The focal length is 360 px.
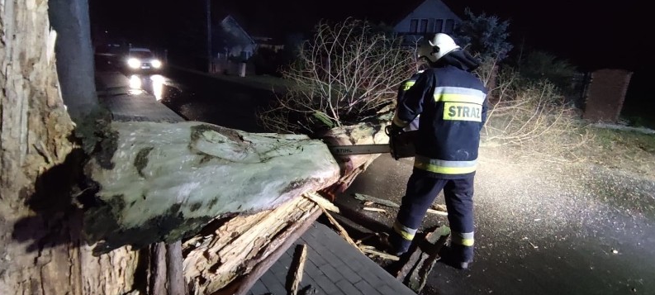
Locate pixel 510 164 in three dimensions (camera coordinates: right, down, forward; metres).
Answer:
(2.95, 0.28, 5.72)

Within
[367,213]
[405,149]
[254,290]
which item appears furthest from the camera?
[367,213]

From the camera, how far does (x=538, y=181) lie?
202 inches

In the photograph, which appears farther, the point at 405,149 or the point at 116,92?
the point at 116,92

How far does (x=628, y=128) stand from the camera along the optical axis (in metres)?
8.43

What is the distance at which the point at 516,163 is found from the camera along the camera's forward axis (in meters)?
5.85

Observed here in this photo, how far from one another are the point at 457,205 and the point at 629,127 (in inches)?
331

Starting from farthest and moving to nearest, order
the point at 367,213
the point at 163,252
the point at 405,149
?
the point at 367,213, the point at 405,149, the point at 163,252

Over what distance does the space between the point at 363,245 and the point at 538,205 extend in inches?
97.5

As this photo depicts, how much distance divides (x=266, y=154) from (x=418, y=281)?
1681 millimetres

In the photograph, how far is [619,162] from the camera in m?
6.06

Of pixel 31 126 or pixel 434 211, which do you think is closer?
pixel 31 126

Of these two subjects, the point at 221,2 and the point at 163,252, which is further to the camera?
the point at 221,2

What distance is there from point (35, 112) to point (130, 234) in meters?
0.57

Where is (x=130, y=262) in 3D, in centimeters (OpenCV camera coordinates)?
(-99, 58, 181)

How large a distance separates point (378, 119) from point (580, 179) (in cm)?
315

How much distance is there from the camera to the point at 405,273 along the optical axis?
299 cm

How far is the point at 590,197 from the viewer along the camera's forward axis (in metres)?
4.62

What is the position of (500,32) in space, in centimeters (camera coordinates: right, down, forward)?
(663, -438, 1345)

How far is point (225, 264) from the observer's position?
8.00 ft

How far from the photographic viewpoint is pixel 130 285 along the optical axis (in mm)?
1837

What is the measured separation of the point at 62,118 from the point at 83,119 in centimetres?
12

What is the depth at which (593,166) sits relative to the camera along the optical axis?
5.80 meters
